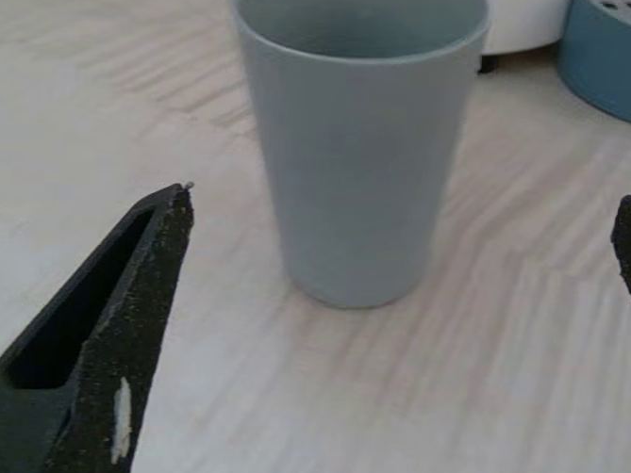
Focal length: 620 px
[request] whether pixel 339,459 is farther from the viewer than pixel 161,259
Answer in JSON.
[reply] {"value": true}
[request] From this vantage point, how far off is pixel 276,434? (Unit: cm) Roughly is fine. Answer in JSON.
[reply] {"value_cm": 21}
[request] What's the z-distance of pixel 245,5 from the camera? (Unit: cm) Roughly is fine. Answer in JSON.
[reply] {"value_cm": 19}
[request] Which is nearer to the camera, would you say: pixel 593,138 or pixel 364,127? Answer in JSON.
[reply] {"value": "pixel 364,127"}
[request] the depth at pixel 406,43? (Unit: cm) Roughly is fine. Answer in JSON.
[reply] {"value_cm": 22}
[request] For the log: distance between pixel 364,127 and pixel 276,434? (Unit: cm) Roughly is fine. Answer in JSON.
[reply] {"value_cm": 11}
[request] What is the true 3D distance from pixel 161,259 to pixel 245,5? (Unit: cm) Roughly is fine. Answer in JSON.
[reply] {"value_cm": 11}
